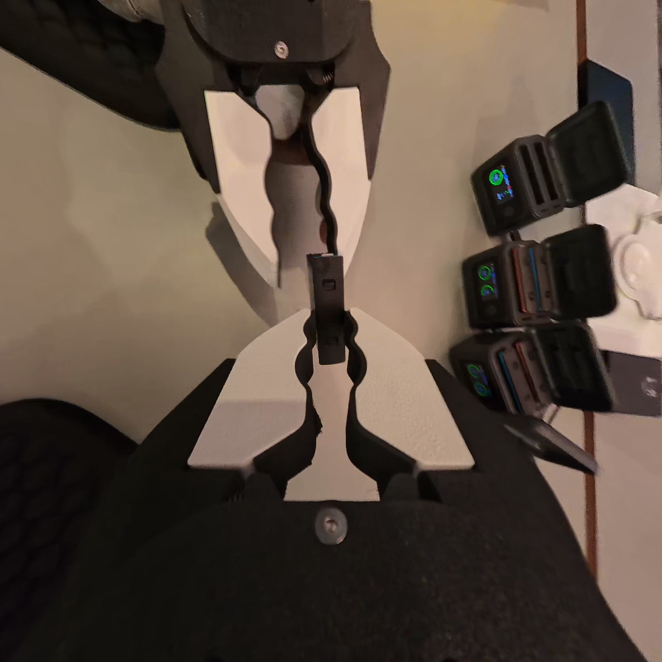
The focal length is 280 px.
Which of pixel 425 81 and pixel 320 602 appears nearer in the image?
pixel 320 602

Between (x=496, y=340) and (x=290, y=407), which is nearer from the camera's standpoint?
(x=290, y=407)

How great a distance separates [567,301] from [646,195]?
0.999ft

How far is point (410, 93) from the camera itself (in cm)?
27.7

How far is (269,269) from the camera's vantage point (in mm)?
155

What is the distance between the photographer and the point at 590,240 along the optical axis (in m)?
0.224

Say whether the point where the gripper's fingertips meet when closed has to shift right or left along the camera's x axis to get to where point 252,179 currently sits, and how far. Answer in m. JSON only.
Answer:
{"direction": "left", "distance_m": 0.038}

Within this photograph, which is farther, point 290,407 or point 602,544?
point 602,544

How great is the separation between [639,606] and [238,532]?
569mm

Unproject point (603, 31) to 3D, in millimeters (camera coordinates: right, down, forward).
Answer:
(372, -409, 379)

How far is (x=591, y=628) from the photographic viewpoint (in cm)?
4.1

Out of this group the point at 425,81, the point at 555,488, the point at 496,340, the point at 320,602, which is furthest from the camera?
the point at 555,488

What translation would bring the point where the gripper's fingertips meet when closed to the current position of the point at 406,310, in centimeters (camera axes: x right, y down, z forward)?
(7.1, -1.0, 11.8)

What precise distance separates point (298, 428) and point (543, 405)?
0.254 metres

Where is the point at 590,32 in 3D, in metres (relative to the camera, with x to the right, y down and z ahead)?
(0.346, -0.398, 0.370)

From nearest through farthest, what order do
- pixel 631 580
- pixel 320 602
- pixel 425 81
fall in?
pixel 320 602, pixel 425 81, pixel 631 580

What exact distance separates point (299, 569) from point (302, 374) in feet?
0.189

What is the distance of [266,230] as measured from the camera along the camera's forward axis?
144 mm

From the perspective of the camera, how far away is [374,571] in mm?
44

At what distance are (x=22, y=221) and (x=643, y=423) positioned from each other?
2.150ft

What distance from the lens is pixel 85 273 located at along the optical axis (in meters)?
0.188

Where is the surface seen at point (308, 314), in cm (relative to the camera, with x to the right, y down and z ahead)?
(-1.0, -0.7, 11.8)

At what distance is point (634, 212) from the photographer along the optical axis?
37.0 cm

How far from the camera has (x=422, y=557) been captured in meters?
0.046

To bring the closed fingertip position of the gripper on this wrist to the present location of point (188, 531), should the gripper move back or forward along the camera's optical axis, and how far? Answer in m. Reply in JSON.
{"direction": "back", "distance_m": 0.095}

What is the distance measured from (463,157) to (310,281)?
0.875 feet

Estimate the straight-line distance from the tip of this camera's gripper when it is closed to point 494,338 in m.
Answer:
0.174
